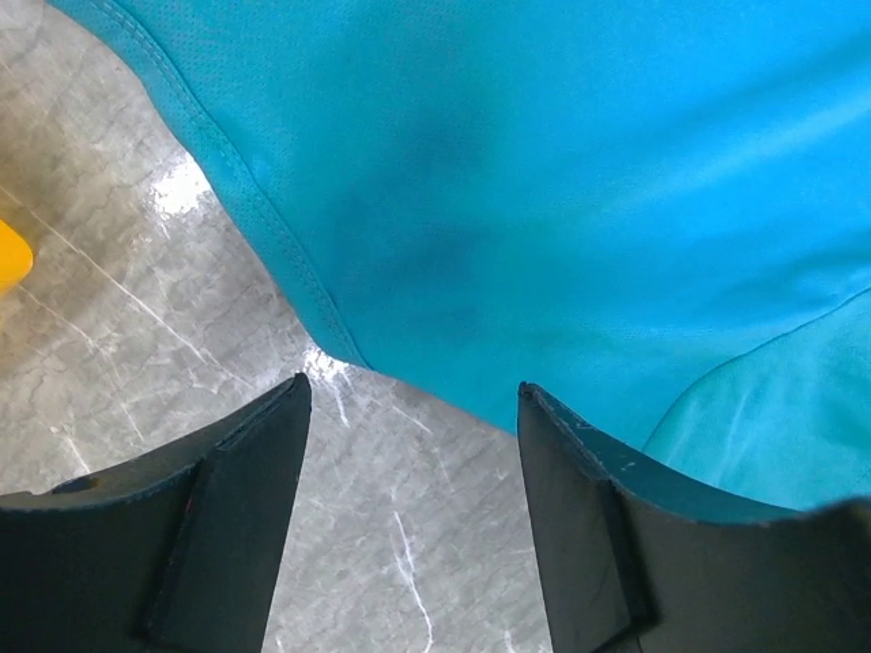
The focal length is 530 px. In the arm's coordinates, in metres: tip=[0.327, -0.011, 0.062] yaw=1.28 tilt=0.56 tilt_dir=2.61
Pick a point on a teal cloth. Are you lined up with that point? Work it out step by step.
Teal cloth: at (596, 200)
Going straight down, the gripper lands at: (399, 333)
Error right in the image: about 0.071 m
Error up in the image: about 0.047 m
Image right, in the arm's axes = (cos(yaw), sin(yaw)) = (cos(1.28), sin(1.28)) = (0.287, 0.958)
Image up, in the arm's axes = (-sin(yaw), cos(yaw)) = (-0.958, 0.287)
Move = error right * image right + error up * image up = 0.071 * (0.287, 0.958) + 0.047 * (-0.958, 0.287) = (-0.025, 0.082) m
Goal = tip + move = (0.327, -0.011) + (-0.025, 0.082) = (0.302, 0.071) m
Distance to move = sqrt((-0.025)^2 + 0.082^2) = 0.086 m
Lined up (within 0.02 m)? 0.086 >= 0.02, so no
